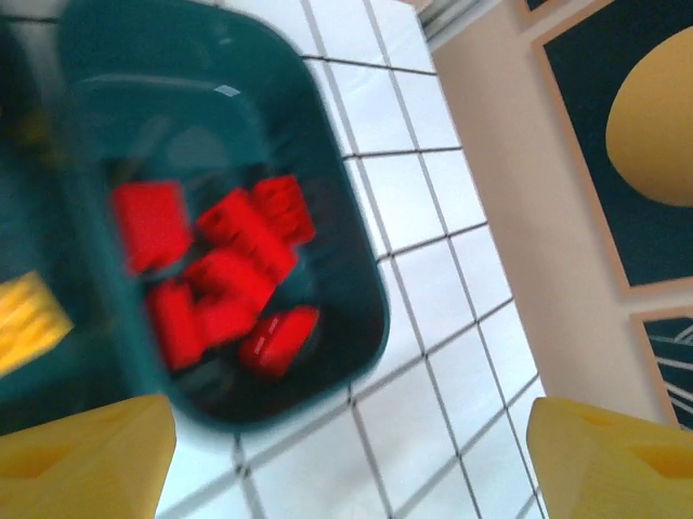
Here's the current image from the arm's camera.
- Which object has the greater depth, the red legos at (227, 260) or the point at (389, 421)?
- The point at (389, 421)
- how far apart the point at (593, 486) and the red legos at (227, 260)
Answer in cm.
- 22.2 centimetres
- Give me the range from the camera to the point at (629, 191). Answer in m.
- 0.479 metres
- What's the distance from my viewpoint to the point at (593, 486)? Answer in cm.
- 7.1 centimetres
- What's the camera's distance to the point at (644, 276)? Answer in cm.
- 48.5 centimetres
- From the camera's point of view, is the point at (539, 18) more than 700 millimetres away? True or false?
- False
